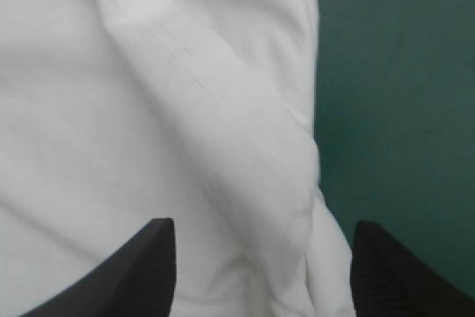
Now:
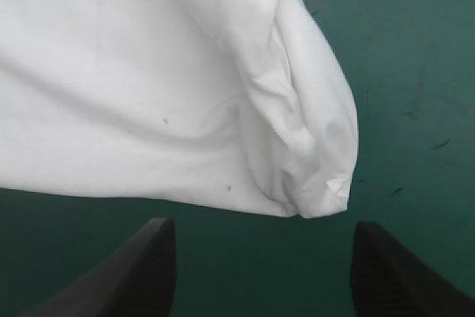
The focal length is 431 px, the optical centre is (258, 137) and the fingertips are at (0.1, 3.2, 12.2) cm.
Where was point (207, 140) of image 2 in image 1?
[215, 299]
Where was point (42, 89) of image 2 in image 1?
[51, 235]
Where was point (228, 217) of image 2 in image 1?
out of view
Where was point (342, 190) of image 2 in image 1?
out of view
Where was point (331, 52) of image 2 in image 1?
[342, 236]
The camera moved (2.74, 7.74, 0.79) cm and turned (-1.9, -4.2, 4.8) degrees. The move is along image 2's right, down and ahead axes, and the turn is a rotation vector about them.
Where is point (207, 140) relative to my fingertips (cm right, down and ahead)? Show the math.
Same point in image 1: (215, 299)
Lens distortion: small
Corrected for the turn = (215, 299) rotated by (1.9, 4.2, -4.8) degrees = (260, 284)
Disparity in y = 284 − 140 = 144 px
Pixels from centre = 284 − 137 = 147 px
Depth = (focal length × move down − pixels from centre × move ahead) / disparity = (431 × 7.74 − 147 × 0.79) / 144 = (3335.94 − 116.13) / 144 = 3219.81 / 144 = 22.4 cm
Right of the camera = (x − centre x) × depth / focal length = (207 − 258) × 22.4 / 431 = -2.7 cm
Down from the camera = (y − centre y) × depth / focal length = (140 − 137) × 22.4 / 431 = 0.2 cm
Offset = (right, down, depth) − fingertips = (-2.7, 0.2, 22.4) − (0.1, 3.2, 12.2) = (-2.8, -3.0, 10.2) cm
Between the fingers? no
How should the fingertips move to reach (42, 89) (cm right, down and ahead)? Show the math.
Same point in image 1: (51, 235)
Lens distortion: small
Corrected for the turn = (51, 235) rotated by (1.9, 4.2, -4.8) degrees = (98, 232)
Disparity in y = 232 − 89 = 143 px
Pixels from centre = 232 − 137 = 95 px
Depth = (focal length × move down − pixels from centre × move ahead) / disparity = (431 × 7.74 − 95 × 0.79) / 143 = (3335.94 − 75.05) / 143 = 3260.89 / 143 = 22.8 cm
Right of the camera = (x − centre x) × depth / focal length = (42 − 258) × 22.8 / 431 = -11.4 cm
Down from the camera = (y − centre y) × depth / focal length = (89 − 137) × 22.8 / 431 = -2.5 cm
Offset = (right, down, depth) − fingertips = (-11.4, -2.5, 22.8) − (0.1, 3.2, 12.2) = (-11.5, -5.7, 10.6) cm
Between the fingers? no
